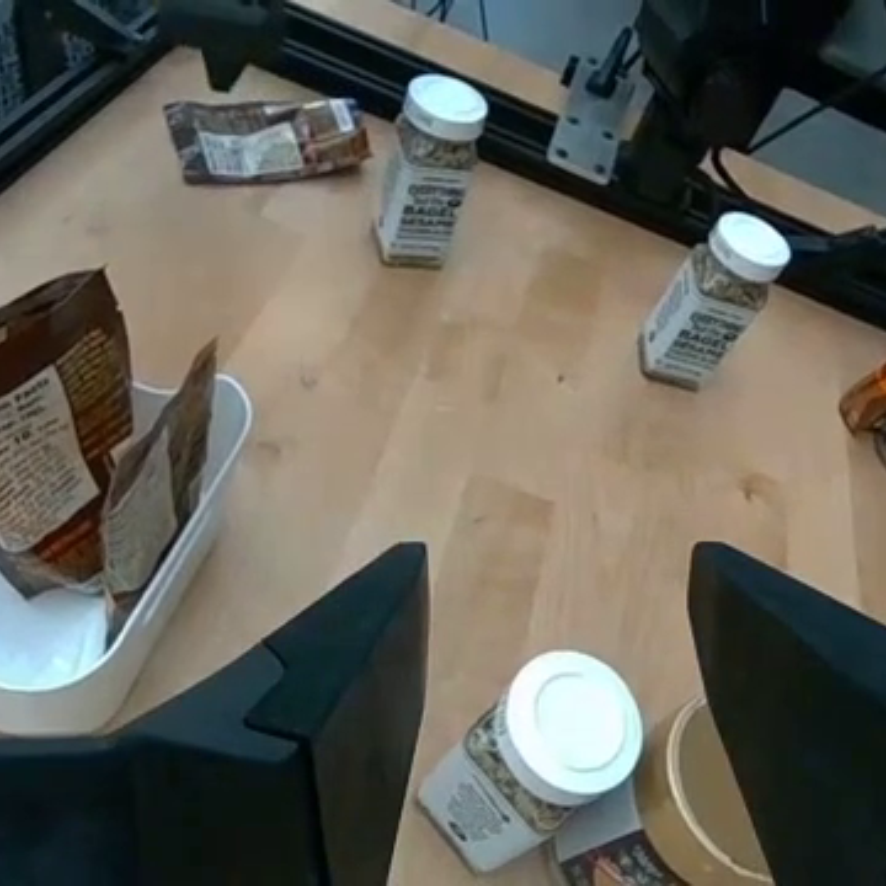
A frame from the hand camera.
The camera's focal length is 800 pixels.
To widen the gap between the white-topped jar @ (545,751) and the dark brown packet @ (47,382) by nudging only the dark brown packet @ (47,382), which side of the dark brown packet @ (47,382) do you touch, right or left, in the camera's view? right
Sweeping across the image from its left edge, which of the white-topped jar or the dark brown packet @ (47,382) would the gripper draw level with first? the dark brown packet
